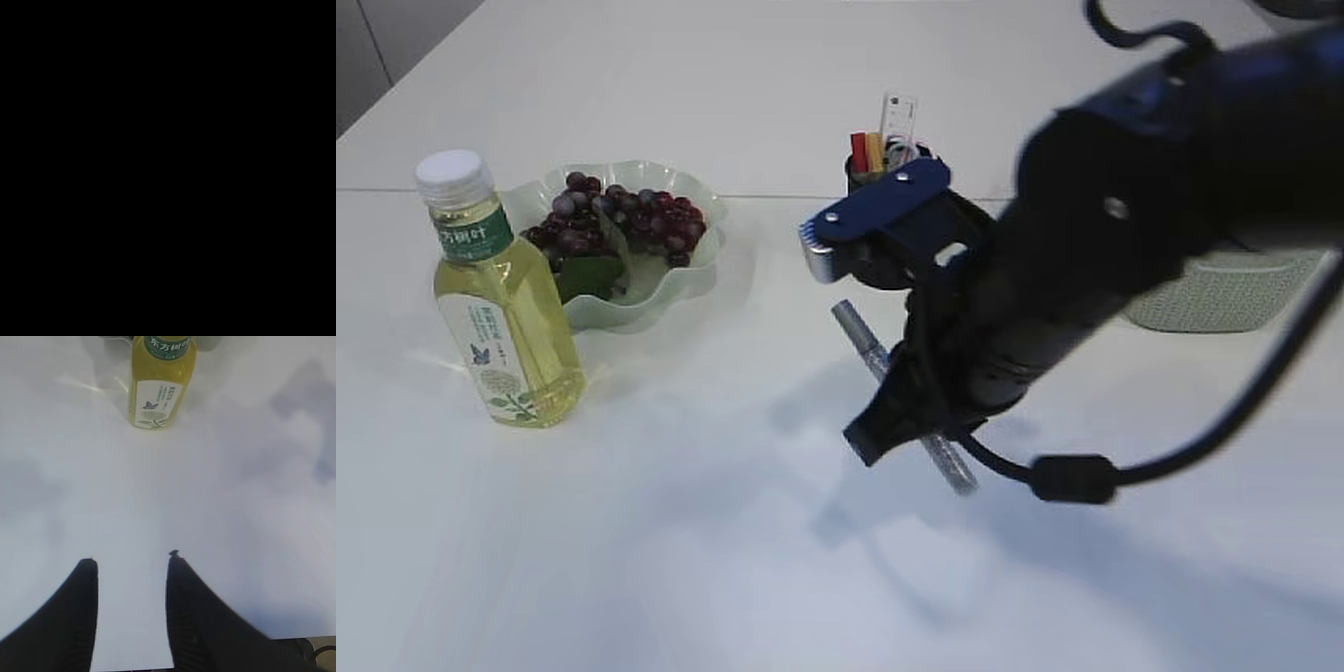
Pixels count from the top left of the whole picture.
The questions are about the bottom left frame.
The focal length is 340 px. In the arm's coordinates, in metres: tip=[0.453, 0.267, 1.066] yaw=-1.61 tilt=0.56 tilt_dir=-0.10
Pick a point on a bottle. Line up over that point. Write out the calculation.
Bottle: pixel (160, 382)
Spot straight below the gripper: (118, 565)
Gap right in the image ≈ 0.035 m
Gap up in the image ≈ 0.173 m
Image right, in the arm's axes = (cos(yaw), sin(yaw)) = (cos(-1.61), sin(-1.61)) = (-0.039, -0.999)
Image up, in the arm's axes = (-sin(yaw), cos(yaw)) = (0.999, -0.039)
Move = gap right × image right + gap up × image up = 0.035 × (-0.039, -0.999) + 0.173 × (0.999, -0.039) = (0.171, -0.042) m
Goal = tip + move = (0.453, 0.267) + (0.171, -0.042) = (0.624, 0.225) m
Length of the move = √(0.171² + (-0.042)²) = 0.176 m
Lined up before the move (within 0.02 m)? 0.176 ≥ 0.02, so no
